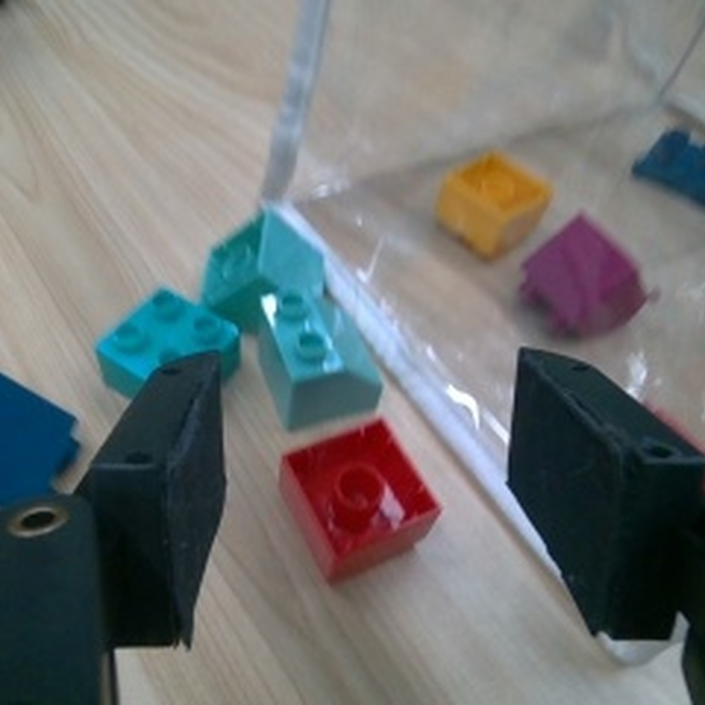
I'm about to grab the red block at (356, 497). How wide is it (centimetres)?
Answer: 3 cm, roughly.
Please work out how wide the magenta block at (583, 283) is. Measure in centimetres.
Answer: It's about 4 cm across.
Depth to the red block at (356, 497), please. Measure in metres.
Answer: Maybe 0.17 m.
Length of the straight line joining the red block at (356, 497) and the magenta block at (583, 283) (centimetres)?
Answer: Roughly 12 cm in a straight line.
